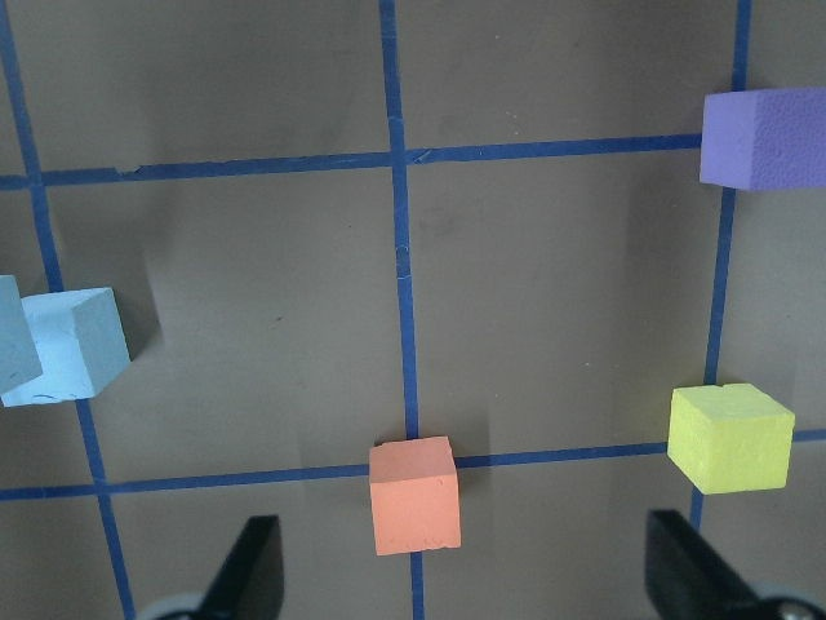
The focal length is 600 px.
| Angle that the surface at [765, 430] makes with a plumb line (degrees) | 85 |
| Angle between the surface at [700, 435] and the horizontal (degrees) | 88 |
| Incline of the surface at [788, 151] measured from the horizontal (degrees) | 1 |
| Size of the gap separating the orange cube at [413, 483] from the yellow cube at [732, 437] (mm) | 173 |
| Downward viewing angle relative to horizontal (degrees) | 73 |
